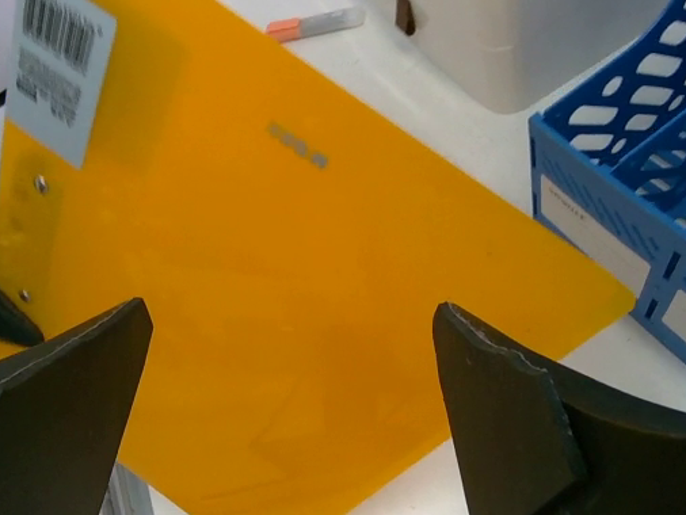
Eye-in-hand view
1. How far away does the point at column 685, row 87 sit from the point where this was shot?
Roughly 38.1 centimeters
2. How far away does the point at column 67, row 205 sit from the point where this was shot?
Roughly 23.6 centimeters
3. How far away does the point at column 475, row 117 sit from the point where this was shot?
Roughly 48.4 centimeters
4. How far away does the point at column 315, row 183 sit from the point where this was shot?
Roughly 18.8 centimeters
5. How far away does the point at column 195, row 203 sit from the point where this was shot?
Roughly 21.2 centimeters
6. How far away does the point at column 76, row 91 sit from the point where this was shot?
Roughly 20.2 centimeters
